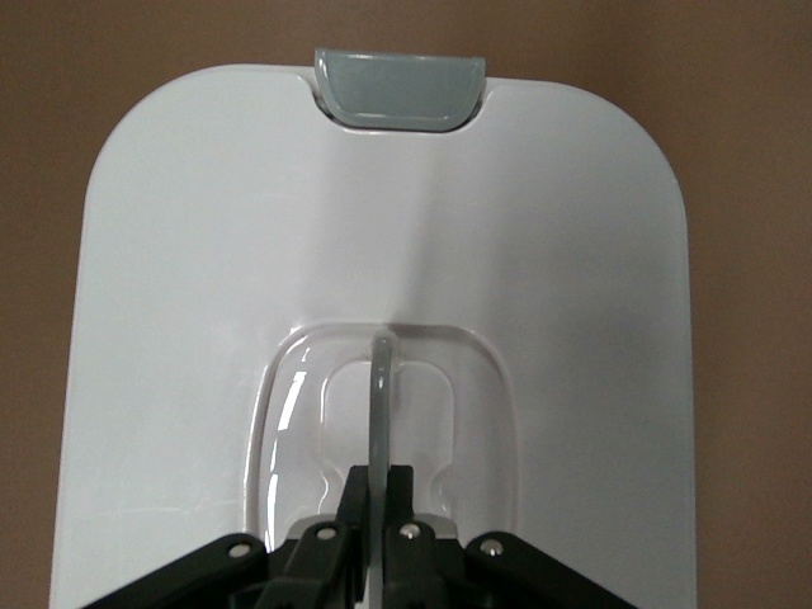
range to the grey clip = 19.5 centimetres
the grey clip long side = 6.4 centimetres
